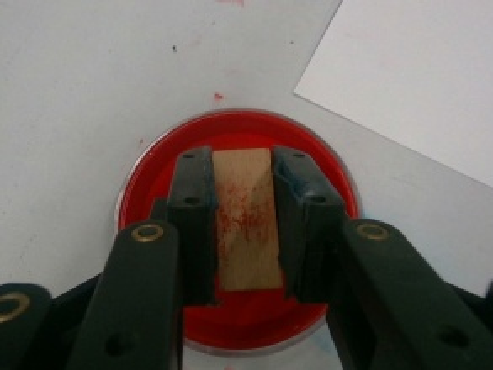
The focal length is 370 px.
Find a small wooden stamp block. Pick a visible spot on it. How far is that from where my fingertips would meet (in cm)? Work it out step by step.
Where the fingertips would meet: at (238, 186), depth: about 10.8 cm
Small wooden stamp block: at (248, 217), depth: about 10.2 cm
Ahead = object depth - fingertip depth = 10.2 - 10.8 = -0.6 cm
Right of the fingertips: about 0.3 cm
Down from the fingertips: about 0.9 cm
Total distance = sqrt(ahead^2 + right^2 + down^2) = sqrt((-0.6)^2 + 0.3^2 + 0.9^2) = 1.1 cm
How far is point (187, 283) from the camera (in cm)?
8.5
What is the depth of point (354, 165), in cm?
13.3
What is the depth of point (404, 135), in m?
0.134
